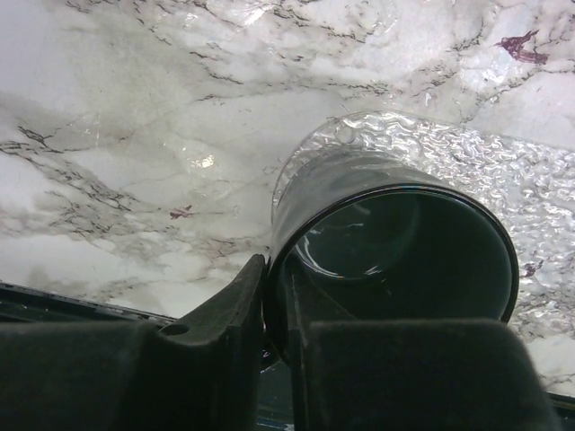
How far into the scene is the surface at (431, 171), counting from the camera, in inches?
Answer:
7.9
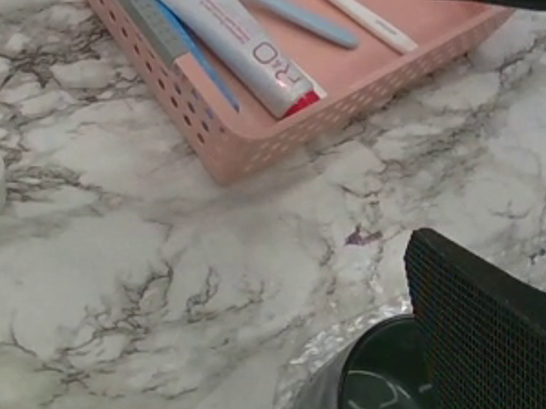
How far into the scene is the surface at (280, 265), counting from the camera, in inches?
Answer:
17.4
